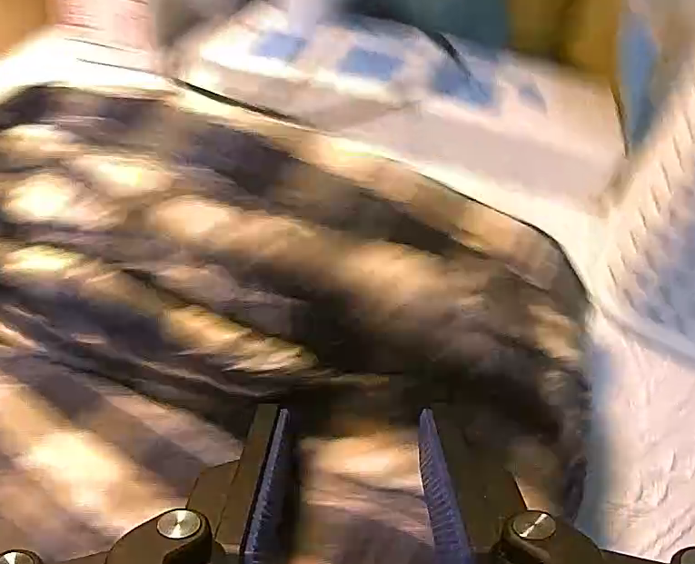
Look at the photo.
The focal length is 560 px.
Q: How far off is pixel 448,173 from whoever took this picture?
a) 16 inches
b) 5 inches
c) 30 inches
d) 9 inches
A: d)
Q: how far apart pixel 265,57 and pixel 266,500
a) 8 inches
b) 13 inches
A: a)
Q: Depth reading at pixel 618,291?
a) 7 inches
b) 11 inches
A: a)
Q: Find the depth of pixel 132,339. Round it.
A: 5 inches.
Q: Judging from the image, how far is pixel 326,452 from pixel 618,291?
a) 5 inches
b) 2 inches
A: a)
Q: Depth check: is pixel 265,57 in front of pixel 693,491 from the camera's point of view?
a) No
b) Yes
A: a)
